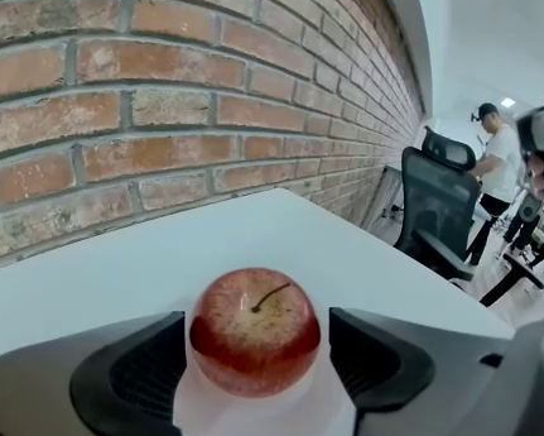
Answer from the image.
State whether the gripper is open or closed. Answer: The gripper is open.
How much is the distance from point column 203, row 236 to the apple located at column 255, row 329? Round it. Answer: Approximately 20 cm
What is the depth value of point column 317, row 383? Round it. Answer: Approximately 13 cm
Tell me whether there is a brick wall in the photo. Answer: Yes, there is.
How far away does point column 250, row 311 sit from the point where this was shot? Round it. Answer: Approximately 7 cm
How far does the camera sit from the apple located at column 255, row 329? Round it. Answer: Approximately 7 cm
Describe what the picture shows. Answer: A gripper's two black-padded fingers are on either side of a red apple on a white surface beside a brick wall, with an office chair and a person in a cap in the background.
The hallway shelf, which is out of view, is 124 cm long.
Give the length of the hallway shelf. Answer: 124 cm
